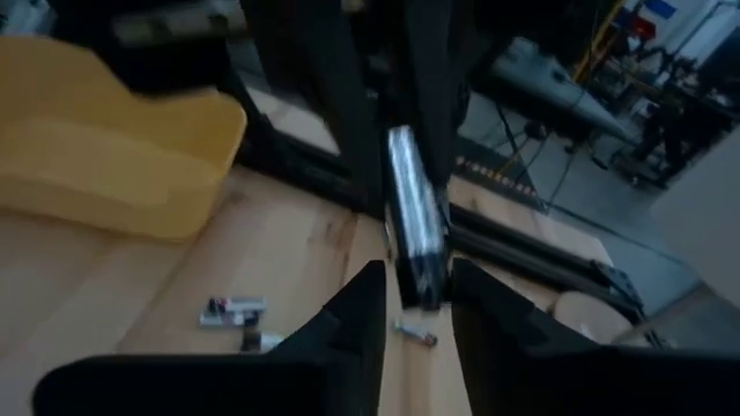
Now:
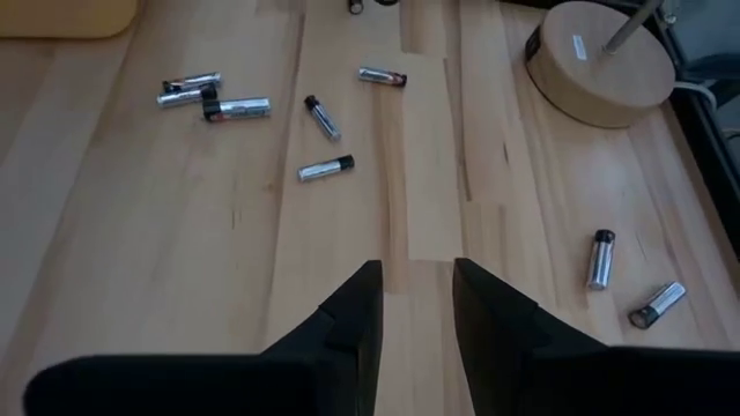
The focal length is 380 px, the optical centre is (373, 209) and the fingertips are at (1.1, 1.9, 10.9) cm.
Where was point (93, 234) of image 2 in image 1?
out of view
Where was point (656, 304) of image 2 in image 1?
out of view
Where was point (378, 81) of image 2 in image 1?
[410, 338]
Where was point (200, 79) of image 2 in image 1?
[245, 304]
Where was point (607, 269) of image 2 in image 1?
out of view
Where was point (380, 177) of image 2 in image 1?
out of view
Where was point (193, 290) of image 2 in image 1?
out of view
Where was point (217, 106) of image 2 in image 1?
[258, 338]
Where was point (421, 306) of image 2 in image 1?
out of view
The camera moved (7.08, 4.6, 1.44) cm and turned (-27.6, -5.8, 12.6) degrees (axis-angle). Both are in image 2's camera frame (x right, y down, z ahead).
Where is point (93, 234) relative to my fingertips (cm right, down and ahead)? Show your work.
In image 1: out of view, so can't triangulate
Depth ≈ 24.0 cm
Right of the camera ≈ -17.9 cm
Down from the camera ≈ 1.6 cm
From the fingertips = (right, down, depth) - fingertips = (-17.9, 1.6, 24.0) - (1.1, 1.9, 10.9) = (-19.0, -0.3, 13.1) cm
Between the fingers? no
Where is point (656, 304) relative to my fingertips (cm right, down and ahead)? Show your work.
In image 1: out of view, so can't triangulate
Depth ≈ 27.7 cm
Right of the camera ≈ 20.9 cm
Down from the camera ≈ 7.1 cm
From the fingertips = (right, down, depth) - fingertips = (20.9, 7.1, 27.7) - (1.1, 1.9, 10.9) = (19.8, 5.2, 16.8) cm
Between the fingers? no
